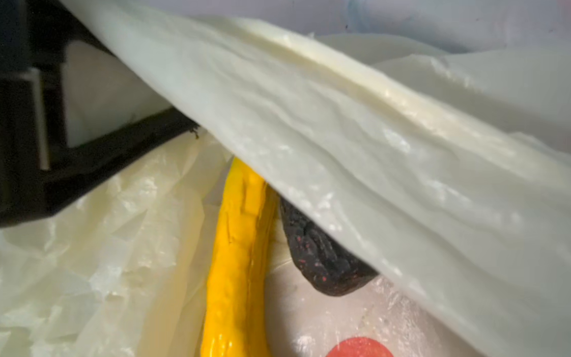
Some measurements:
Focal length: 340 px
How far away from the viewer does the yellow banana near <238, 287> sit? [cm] 17.2 centimeters.
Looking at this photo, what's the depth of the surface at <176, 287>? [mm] 169 millimeters.
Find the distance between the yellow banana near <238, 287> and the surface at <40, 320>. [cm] 8.2 centimeters.
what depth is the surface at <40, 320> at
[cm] 17.6 centimeters.
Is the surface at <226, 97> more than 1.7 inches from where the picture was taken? Yes.
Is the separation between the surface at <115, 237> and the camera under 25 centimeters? Yes.
